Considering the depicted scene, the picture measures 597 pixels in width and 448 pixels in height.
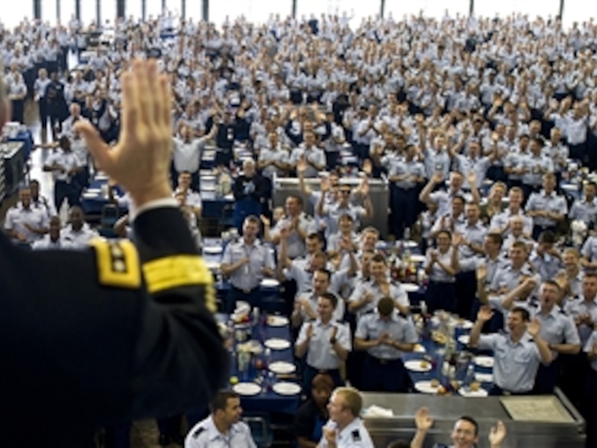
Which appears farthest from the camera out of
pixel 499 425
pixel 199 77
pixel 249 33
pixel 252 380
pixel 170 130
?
pixel 249 33

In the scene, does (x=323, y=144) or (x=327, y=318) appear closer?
(x=327, y=318)

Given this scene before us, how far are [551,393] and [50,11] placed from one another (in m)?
25.1

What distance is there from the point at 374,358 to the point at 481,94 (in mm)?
12275

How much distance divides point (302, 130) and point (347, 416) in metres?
8.98

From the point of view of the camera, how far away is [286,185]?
11681 mm

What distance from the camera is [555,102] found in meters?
16.9

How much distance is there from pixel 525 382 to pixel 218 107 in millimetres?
9987

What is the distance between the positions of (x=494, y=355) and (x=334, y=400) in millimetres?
1860

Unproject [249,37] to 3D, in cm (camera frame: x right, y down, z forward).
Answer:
(-130, -491, 2501)

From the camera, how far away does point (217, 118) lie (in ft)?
50.1

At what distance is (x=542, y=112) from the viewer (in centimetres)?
1763

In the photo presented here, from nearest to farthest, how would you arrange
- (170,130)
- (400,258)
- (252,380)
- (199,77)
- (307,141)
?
1. (170,130)
2. (252,380)
3. (400,258)
4. (307,141)
5. (199,77)

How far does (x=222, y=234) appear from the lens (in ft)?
35.5

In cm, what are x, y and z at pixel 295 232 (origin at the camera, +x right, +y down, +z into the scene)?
(-3, 8, 979)

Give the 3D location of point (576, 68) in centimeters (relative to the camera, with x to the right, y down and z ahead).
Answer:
(611, -341, 2086)

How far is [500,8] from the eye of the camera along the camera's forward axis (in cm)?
3215

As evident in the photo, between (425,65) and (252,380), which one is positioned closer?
(252,380)

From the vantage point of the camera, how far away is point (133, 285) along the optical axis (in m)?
1.13

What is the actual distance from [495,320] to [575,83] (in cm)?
1259

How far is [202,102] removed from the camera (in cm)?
1599

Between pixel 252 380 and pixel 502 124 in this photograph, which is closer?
pixel 252 380

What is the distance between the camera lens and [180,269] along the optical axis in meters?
1.24
